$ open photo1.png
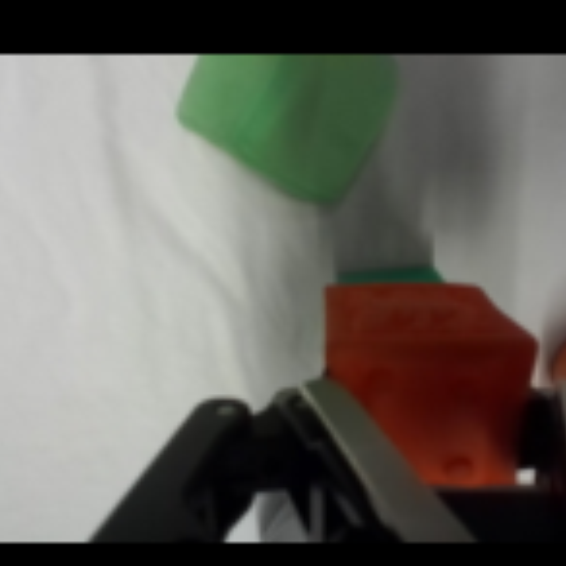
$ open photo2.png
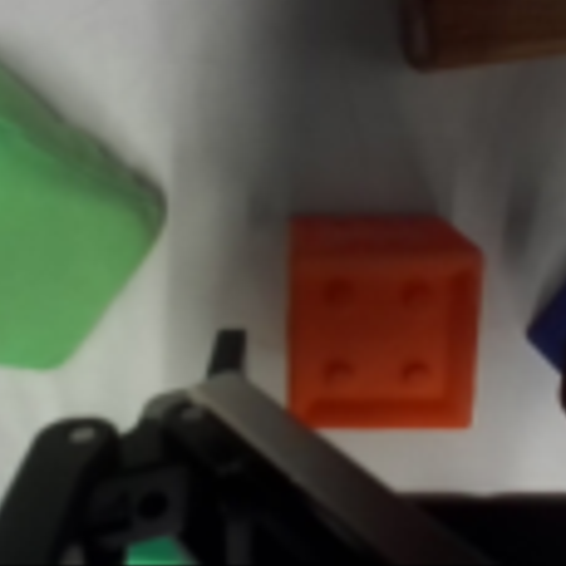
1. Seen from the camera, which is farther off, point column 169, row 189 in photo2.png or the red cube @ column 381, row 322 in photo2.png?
Point column 169, row 189 in photo2.png.
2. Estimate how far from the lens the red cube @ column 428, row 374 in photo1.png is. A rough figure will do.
12 cm.
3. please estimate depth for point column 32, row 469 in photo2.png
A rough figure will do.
9 cm.
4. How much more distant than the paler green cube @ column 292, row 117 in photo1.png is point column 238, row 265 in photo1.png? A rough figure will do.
6 cm.
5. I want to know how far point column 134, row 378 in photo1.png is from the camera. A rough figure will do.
31 cm.
